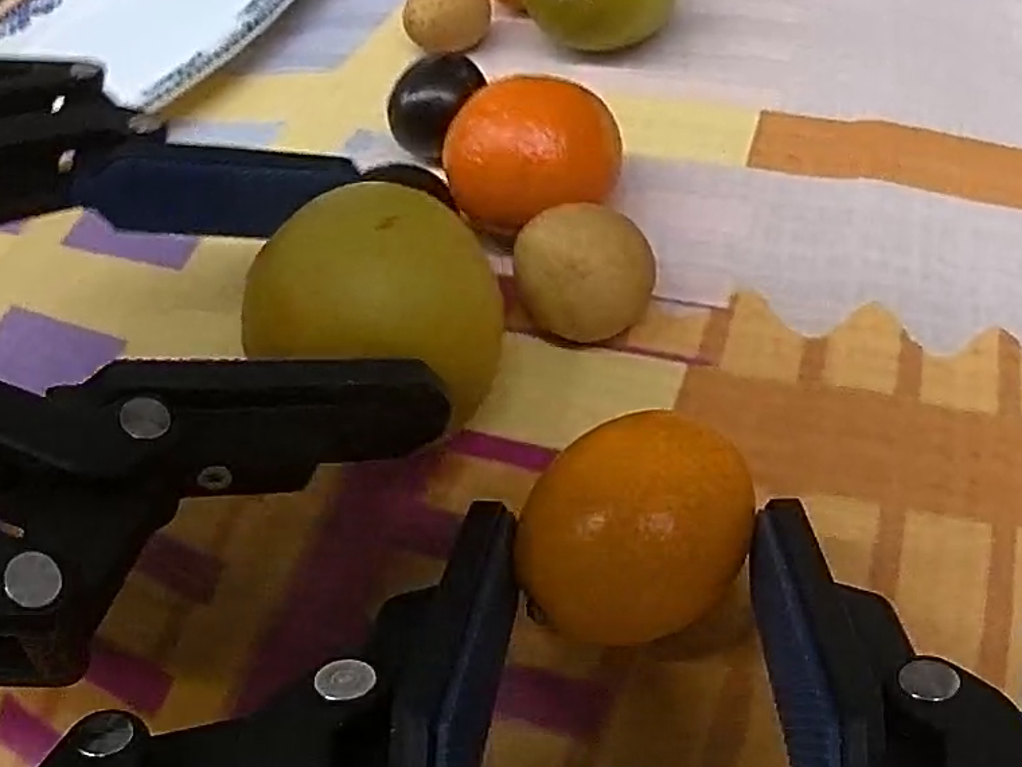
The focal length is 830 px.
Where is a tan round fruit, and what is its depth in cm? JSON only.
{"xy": [588, 269], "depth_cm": 15.9}
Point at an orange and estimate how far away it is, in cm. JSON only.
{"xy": [632, 530], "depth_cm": 10.7}
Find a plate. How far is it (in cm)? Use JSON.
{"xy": [162, 8], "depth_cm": 31.1}
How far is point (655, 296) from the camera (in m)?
0.18
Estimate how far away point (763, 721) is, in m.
0.12
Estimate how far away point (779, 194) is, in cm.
19.9
